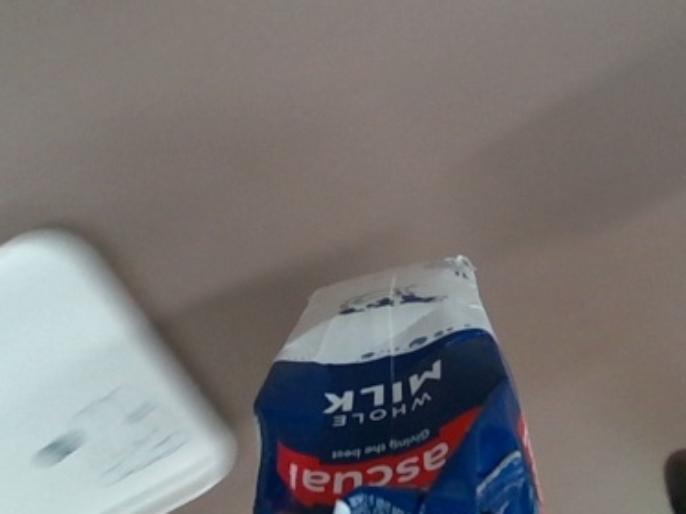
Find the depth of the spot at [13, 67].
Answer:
Close to 42.0cm.
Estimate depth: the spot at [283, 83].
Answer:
The depth is 43.3cm.
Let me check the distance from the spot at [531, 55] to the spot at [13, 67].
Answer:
Approximately 30.0cm.
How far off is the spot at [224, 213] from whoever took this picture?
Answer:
Around 45.8cm.
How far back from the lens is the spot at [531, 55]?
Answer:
43.6cm, roughly.
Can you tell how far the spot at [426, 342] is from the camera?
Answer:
About 20.5cm from the camera.
